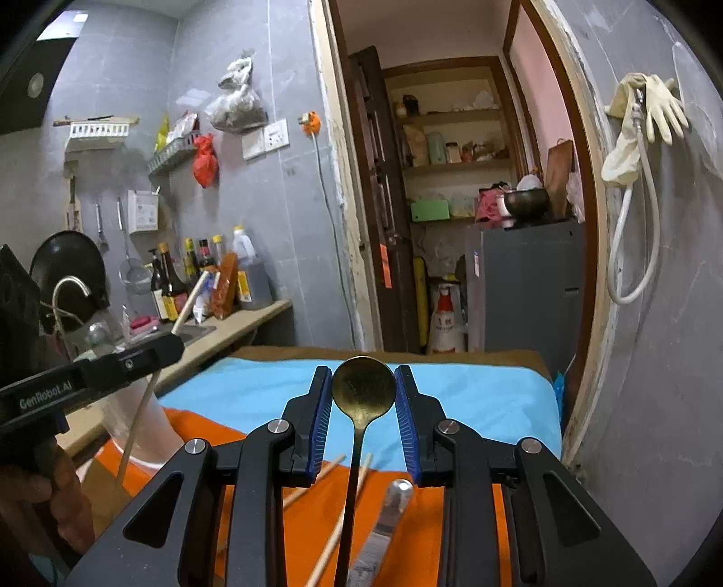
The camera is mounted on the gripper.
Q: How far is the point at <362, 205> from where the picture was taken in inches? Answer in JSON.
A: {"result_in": 28.8}
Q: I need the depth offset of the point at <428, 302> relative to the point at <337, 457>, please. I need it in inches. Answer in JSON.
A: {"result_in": 62.8}
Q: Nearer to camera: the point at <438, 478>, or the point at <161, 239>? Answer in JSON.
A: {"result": "point at <438, 478>"}
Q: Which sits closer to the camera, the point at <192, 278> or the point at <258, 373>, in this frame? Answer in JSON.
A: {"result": "point at <258, 373>"}
